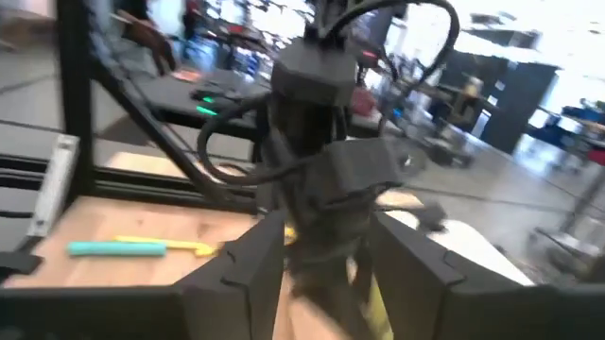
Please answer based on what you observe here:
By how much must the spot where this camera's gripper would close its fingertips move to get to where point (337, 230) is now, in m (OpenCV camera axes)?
(0.016, 0.023, 0.106)

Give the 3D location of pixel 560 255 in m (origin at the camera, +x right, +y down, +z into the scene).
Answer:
(2.190, 0.701, 2.553)

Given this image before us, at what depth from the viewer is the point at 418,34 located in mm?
4515

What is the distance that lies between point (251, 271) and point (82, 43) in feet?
1.585

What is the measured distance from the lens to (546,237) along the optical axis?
2.808 meters

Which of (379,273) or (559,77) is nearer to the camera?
(379,273)

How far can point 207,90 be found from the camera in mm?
939

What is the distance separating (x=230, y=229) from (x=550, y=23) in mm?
5392

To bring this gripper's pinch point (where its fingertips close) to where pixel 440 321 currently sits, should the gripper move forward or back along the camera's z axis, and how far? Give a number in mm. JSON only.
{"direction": "back", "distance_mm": 45}

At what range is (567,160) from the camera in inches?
166.17

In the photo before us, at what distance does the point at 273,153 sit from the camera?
262 millimetres

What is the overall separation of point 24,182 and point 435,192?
126.63 inches

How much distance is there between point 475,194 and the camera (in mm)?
3316

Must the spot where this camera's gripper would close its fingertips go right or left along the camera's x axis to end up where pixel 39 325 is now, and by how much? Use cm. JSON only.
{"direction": "left", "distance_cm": 4.1}

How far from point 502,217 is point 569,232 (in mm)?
611

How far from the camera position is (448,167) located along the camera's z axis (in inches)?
155.07

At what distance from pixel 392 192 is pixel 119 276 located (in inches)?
25.99

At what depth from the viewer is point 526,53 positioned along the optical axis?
425.6 centimetres

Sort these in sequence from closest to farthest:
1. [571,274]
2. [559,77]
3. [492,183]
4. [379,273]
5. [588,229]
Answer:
[379,273] → [571,274] → [588,229] → [492,183] → [559,77]

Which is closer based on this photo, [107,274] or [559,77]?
[107,274]

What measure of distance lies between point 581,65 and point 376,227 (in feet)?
18.390

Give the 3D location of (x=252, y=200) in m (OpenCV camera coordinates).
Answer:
(-0.090, 0.055, 0.590)

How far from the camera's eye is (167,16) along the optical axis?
3.527 meters

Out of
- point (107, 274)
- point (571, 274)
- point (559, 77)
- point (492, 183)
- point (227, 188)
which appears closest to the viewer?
point (107, 274)

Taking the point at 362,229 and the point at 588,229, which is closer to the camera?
the point at 362,229

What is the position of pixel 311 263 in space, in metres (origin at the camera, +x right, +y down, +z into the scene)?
(0.008, 0.061, 0.204)

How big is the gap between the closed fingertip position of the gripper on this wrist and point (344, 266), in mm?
111
